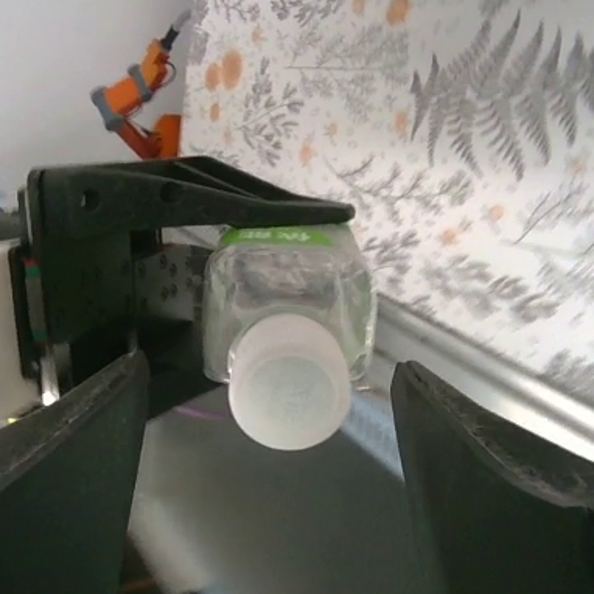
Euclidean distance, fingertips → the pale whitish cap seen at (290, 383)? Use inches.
0.4 in
